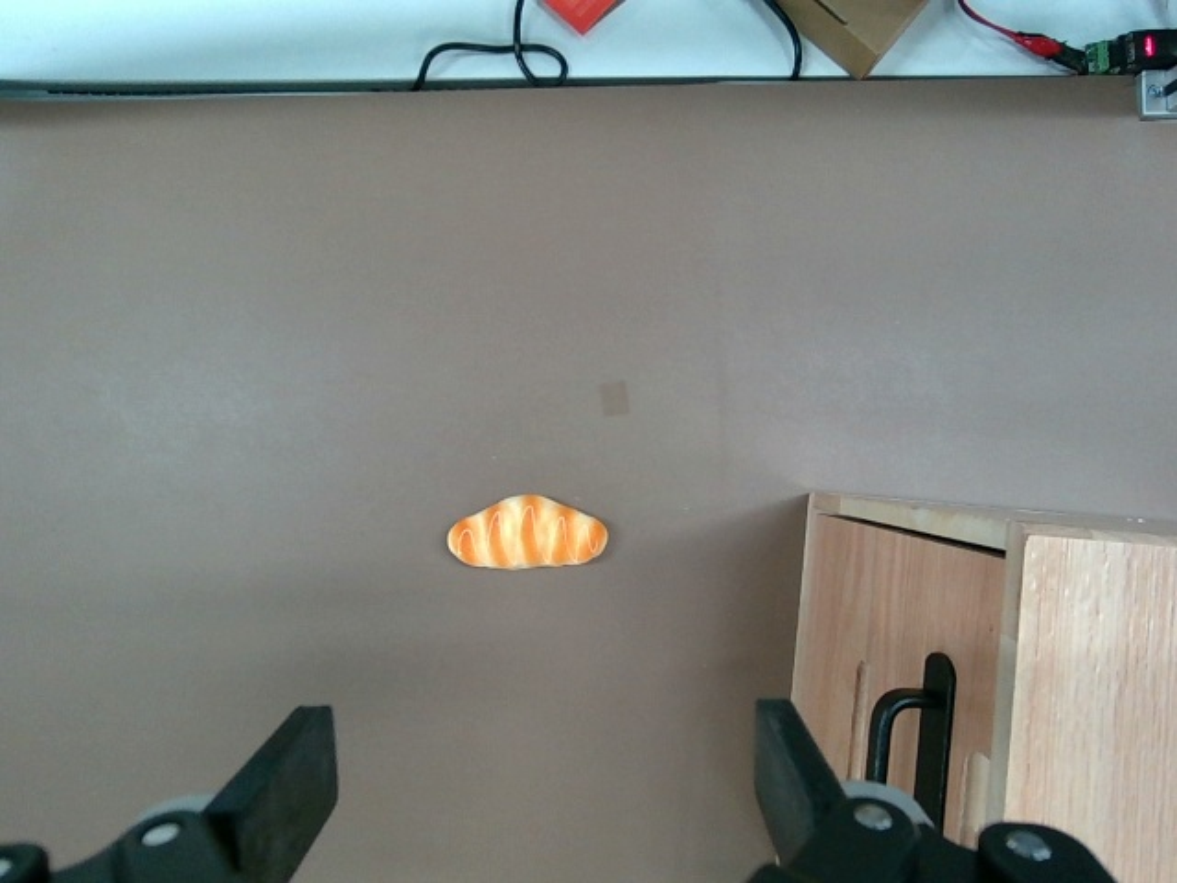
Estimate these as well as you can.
**Question:** For a two-finger grasp, how wide is the small orange striped bread roll located at (525, 534)?
A. 2.8 centimeters
B. 4.1 centimeters
C. 6.1 centimeters
**Answer:** C. 6.1 centimeters

**Question:** What's the span of the small orange striped bread roll located at (525, 534) along its longest direction?
A. 6.6 centimeters
B. 13.5 centimeters
**Answer:** B. 13.5 centimeters

